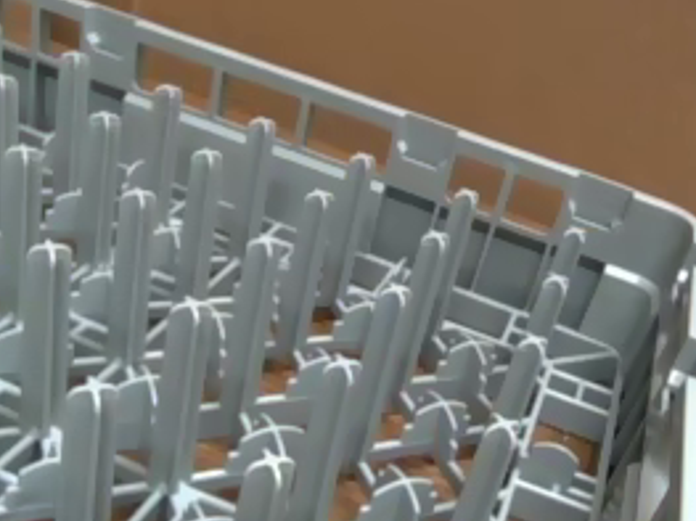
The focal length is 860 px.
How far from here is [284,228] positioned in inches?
19.24

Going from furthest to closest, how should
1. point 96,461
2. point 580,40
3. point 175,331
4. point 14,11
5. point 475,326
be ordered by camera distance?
point 580,40 > point 14,11 > point 475,326 > point 175,331 > point 96,461

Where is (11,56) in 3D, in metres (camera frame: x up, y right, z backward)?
(0.116, -0.190, -0.515)

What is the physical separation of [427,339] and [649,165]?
0.836ft

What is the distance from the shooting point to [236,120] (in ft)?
1.661

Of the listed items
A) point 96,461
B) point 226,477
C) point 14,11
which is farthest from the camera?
point 14,11

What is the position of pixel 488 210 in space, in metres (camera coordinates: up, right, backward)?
(0.027, 0.077, -0.465)

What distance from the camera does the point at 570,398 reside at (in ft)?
1.314

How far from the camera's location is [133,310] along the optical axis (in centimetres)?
35.9

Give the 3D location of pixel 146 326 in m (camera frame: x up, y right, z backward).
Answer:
(-0.028, -0.083, -0.370)

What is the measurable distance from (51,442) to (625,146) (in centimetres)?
43.5

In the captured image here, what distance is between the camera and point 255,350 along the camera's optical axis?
1.130ft

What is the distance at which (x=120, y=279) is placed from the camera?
35.6 centimetres

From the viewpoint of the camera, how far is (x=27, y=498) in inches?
11.48

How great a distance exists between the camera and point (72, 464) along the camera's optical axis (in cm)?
24.4

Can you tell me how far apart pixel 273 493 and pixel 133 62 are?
34.2cm

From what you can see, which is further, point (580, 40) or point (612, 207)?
point (580, 40)

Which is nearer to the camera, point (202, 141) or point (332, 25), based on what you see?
point (202, 141)

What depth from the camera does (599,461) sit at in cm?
36.7

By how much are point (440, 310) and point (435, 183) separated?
7.2 centimetres

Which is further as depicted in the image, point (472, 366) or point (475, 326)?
point (475, 326)

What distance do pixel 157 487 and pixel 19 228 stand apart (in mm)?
130

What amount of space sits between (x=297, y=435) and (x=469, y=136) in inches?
7.61
